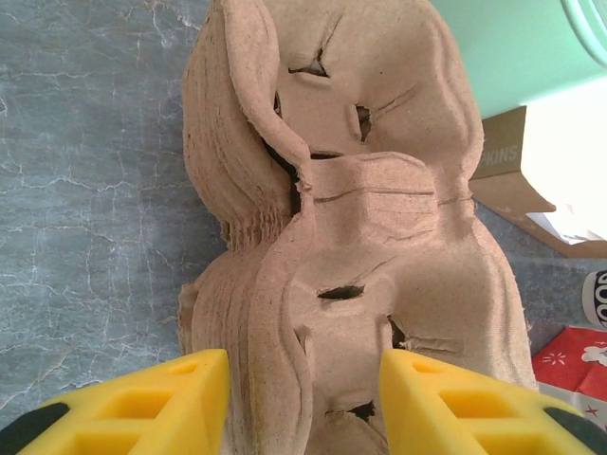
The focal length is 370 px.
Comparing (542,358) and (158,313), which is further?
(542,358)

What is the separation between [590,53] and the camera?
17.3 cm

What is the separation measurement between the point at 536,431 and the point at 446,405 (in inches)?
0.52

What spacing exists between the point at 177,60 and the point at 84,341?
159mm

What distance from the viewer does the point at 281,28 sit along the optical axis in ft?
0.498

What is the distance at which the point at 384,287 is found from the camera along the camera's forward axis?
16.2cm

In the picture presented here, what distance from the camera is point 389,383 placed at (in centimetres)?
8.6

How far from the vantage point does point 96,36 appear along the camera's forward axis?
19.1 cm

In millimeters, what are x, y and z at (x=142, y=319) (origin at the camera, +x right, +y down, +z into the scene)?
(-82, 48, 194)

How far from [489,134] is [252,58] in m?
0.252

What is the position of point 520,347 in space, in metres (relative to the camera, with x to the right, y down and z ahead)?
(0.079, 0.043, 0.133)

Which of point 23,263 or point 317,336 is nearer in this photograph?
point 317,336

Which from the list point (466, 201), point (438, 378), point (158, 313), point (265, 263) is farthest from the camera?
point (158, 313)

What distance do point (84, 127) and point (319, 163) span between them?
0.454ft

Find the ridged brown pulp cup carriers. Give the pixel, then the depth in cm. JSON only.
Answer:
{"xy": [360, 237], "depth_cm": 11.4}

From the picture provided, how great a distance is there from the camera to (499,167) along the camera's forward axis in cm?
28.7

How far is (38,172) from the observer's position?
176mm

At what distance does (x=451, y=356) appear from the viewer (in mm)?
143
